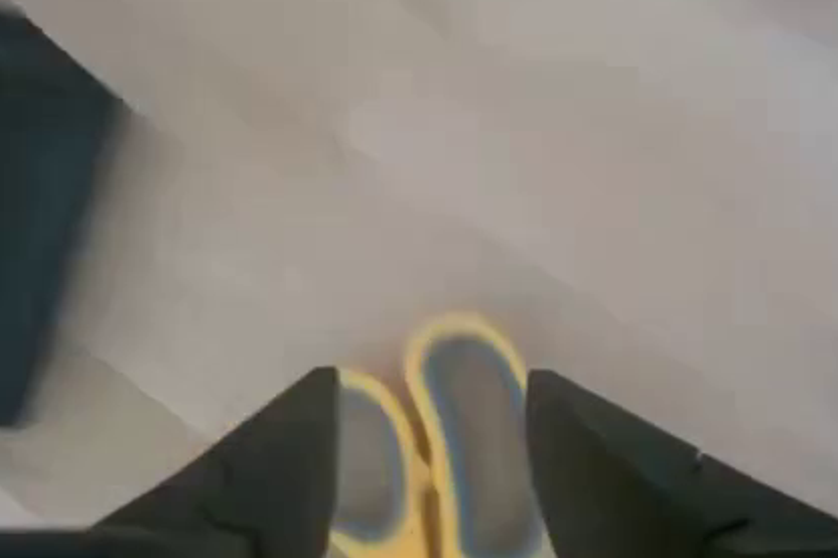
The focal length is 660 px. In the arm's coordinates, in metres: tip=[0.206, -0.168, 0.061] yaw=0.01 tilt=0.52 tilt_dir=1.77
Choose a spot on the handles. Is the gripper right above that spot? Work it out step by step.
Handles: at (442, 472)
Spot straight below the gripper: (444, 404)
Gap right in the picture ~ 0.000 m
Gap up in the picture ~ -0.018 m
Picture right, in the arm's axes = (cos(yaw), sin(yaw)) = (cos(0.01), sin(0.01)) = (1.000, 0.010)
Picture up, in the arm's axes = (-sin(yaw), cos(yaw)) = (-0.010, 1.000)
Move = gap right * picture right + gap up * picture up = 0.000 * (1.000, 0.010) + (-0.018) * (-0.010, 1.000) = (0.000, -0.018) m
Target = tip + move = (0.206, -0.168) + (0.000, -0.018) = (0.206, -0.186) m
Distance to move = sqrt(0.000**2 + (-0.018)**2) = 0.018 m
Lined up (within 0.02 m)? 0.018 < 0.02, so yes
